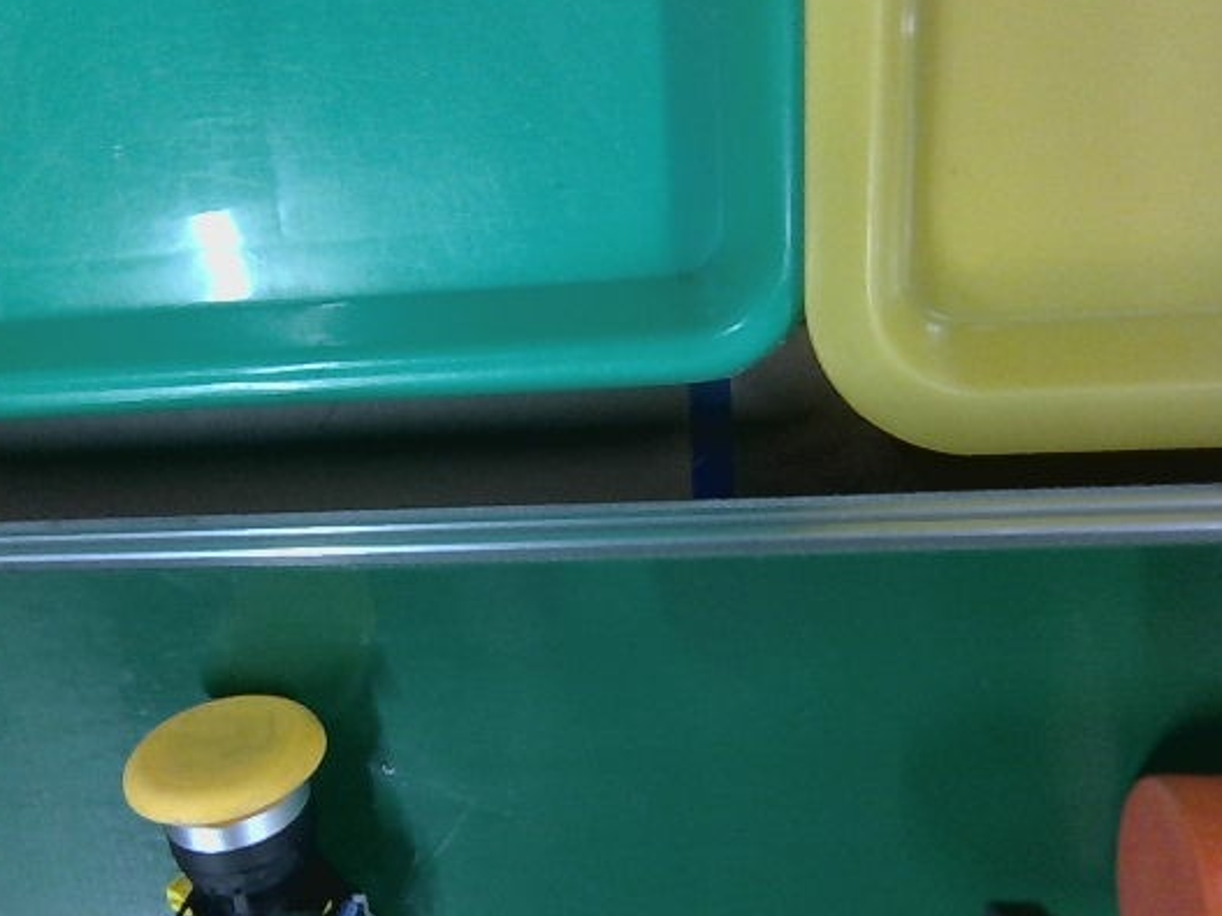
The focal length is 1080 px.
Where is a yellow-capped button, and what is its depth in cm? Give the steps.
Pixel: (226, 759)
Edge pixels: (126, 793), (322, 728)
Size in pixels = √((322 − 126)² + (793 − 728)²) = 206 px
True size ≈ 3.9 cm
Depth = focal length × true size / size in pixels = 1080 × 3.9 / 206 = 20.4 cm
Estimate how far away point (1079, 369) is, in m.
0.23
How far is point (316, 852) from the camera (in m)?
0.23
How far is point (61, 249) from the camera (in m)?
0.27
